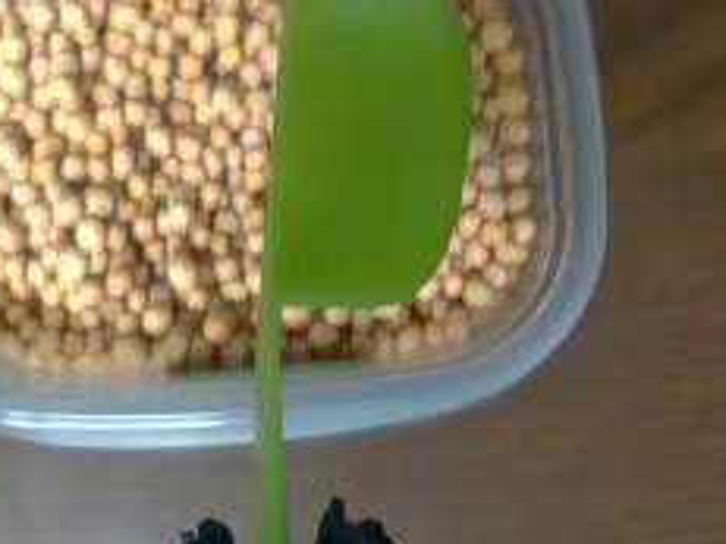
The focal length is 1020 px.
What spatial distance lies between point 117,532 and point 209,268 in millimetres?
92

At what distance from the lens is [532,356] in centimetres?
21.4

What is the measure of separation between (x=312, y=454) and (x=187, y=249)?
7.8 cm

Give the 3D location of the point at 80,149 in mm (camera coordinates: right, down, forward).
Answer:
(-66, -29, 231)

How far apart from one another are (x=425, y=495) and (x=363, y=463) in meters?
0.019

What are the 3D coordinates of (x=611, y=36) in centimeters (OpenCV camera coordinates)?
(6.8, -6.5, 29.0)

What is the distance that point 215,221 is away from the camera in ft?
0.781

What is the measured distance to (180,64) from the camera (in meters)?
0.236

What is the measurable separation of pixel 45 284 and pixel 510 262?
106 millimetres

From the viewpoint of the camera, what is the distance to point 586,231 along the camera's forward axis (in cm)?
21.7

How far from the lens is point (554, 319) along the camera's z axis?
214mm

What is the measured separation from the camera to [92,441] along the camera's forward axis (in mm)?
215

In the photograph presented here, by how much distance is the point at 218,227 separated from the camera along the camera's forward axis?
238 mm

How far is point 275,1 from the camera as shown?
0.238 meters

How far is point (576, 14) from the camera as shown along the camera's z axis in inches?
8.51

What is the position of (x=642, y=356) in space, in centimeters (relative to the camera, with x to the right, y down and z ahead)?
(7.5, 2.3, 28.8)
